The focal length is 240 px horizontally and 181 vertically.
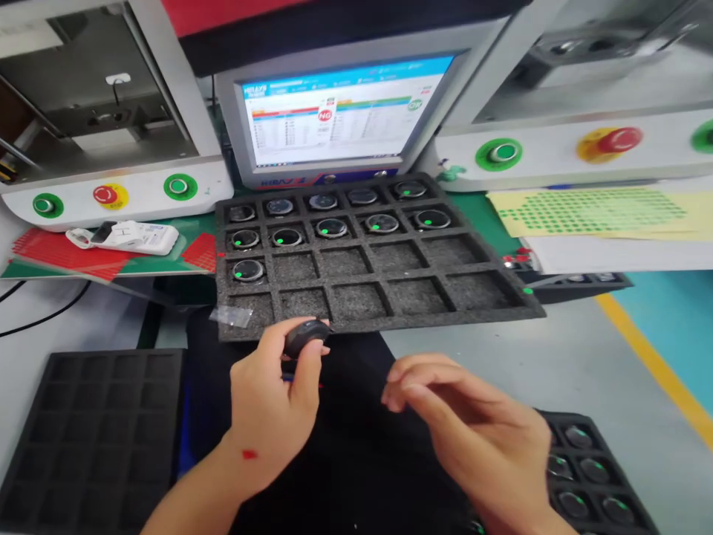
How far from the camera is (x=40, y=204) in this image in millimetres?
233

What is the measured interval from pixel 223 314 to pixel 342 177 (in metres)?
0.351

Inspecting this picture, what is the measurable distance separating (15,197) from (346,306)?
1.976 feet

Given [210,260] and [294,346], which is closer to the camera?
[294,346]

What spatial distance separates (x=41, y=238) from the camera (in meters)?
0.262

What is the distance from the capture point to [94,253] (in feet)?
0.921

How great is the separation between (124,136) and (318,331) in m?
0.514

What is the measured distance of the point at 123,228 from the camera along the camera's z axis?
0.270 metres

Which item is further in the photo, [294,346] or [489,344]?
[489,344]

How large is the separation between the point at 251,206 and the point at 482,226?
35.1 cm

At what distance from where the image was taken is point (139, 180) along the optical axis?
295 millimetres

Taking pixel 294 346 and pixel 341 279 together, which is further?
pixel 341 279

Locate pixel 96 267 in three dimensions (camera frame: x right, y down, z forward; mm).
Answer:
(-420, 0, 272)

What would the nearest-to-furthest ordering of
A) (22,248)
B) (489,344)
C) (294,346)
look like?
(294,346) < (22,248) < (489,344)

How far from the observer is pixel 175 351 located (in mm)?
397

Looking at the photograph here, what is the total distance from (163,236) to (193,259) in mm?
69

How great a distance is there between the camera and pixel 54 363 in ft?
1.016

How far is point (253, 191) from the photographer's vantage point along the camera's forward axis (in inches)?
15.73

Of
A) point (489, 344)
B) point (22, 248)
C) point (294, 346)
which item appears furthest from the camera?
point (489, 344)

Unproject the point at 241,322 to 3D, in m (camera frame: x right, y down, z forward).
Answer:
(-0.133, 0.092, 0.269)

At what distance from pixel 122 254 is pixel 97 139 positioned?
0.276 meters

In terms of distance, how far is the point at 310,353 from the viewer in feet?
0.576

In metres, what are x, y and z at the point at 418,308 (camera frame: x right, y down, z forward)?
(0.068, 0.066, 0.342)
